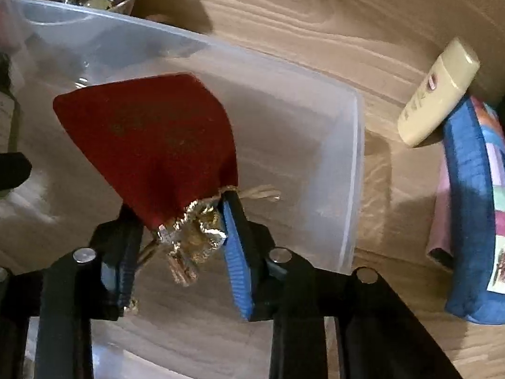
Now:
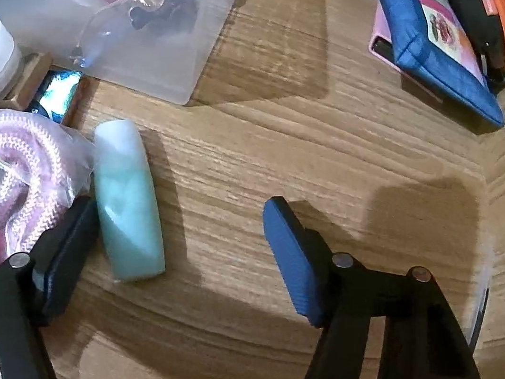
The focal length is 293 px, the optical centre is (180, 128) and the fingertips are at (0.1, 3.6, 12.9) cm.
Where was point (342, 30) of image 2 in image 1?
[401, 228]
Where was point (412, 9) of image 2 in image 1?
[485, 250]
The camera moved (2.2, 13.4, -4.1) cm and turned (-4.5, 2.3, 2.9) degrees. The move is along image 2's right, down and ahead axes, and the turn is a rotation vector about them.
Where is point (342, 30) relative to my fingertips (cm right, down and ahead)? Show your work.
In image 1: (401, 228)
Lens distortion: too large to triangulate
Estimated depth: about 20.8 cm
Right of the camera: about 13.5 cm
Down from the camera: about -8.2 cm
Offset = (right, down, depth) - fingertips = (13.5, -8.2, 20.8) - (0.1, 3.6, 12.9) = (13.4, -11.8, 7.9) cm
Is that point where the fingertips would close? no
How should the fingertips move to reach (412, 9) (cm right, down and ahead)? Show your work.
In image 1: (485, 250)
Lens distortion: too large to triangulate
Estimated depth: about 13.8 cm
Right of the camera: about 15.6 cm
Down from the camera: about -7.9 cm
Offset = (right, down, depth) - fingertips = (15.6, -7.9, 13.8) - (0.1, 3.6, 12.9) = (15.5, -11.5, 0.9) cm
Is that point where the fingertips would close? no
